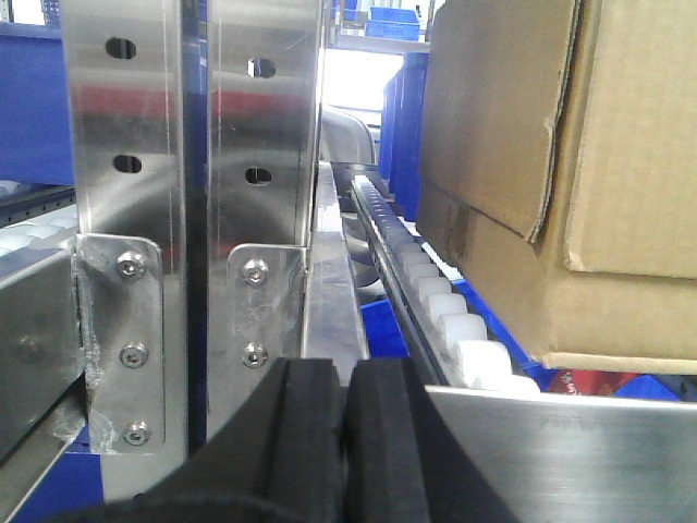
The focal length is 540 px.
Between pixel x=19, y=160 and the carton near x=566, y=185, the greater distance from the camera belongs to pixel x=19, y=160.
From the viewpoint of this photo, pixel x=66, y=314 is 255 mm away.
The depth of pixel x=174, y=298 is 265 mm.
